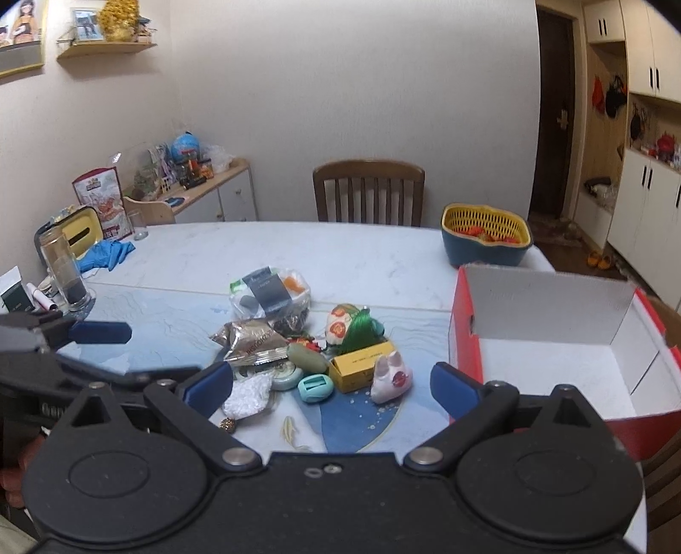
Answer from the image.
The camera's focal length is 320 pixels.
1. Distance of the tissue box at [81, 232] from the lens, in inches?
26.8 in
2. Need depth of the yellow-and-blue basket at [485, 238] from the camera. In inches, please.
19.7 in
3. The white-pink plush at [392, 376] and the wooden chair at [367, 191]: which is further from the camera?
the wooden chair
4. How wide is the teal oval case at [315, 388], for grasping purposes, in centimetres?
4.0 cm
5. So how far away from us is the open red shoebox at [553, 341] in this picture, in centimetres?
37.2 cm
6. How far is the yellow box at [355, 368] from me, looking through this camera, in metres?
0.342 m
